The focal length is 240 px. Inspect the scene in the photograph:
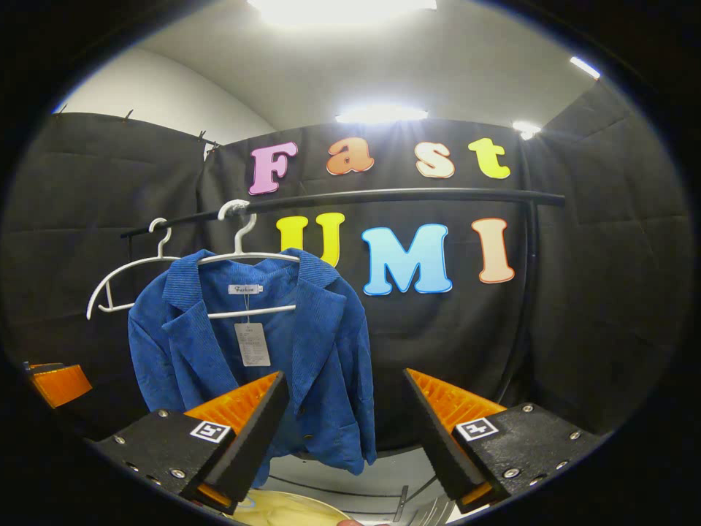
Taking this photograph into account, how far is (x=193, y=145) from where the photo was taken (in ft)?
3.433

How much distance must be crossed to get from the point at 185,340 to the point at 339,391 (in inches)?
10.99

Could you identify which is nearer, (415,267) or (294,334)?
(294,334)

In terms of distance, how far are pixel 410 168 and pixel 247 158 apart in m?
0.883

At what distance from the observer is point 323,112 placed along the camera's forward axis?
2.242 m

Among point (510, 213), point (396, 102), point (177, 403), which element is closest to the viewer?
point (177, 403)

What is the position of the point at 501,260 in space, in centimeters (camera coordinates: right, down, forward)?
(63.3, -1.6, 83.5)

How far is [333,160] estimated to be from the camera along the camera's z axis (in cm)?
103.8

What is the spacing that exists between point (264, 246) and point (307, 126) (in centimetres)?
78.4

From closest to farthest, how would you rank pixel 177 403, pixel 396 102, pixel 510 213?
1. pixel 177 403
2. pixel 510 213
3. pixel 396 102

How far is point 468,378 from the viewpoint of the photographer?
0.821m

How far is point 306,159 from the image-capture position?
1052mm

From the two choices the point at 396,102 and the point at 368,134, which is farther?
the point at 396,102

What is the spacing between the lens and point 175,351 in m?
0.254

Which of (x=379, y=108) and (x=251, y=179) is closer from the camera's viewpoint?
(x=251, y=179)

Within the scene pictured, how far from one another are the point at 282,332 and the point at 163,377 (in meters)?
0.239

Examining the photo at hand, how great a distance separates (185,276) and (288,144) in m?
1.101

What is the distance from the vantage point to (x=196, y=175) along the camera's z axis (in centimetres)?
110.2

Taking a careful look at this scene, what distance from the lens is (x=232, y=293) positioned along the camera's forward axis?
0.330m

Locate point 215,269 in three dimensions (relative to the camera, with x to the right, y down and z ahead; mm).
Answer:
(-212, 10, 324)

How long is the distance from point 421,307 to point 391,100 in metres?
2.546

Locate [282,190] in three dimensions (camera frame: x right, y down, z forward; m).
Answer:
(-0.333, -0.411, 1.075)

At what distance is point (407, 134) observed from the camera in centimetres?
96.6
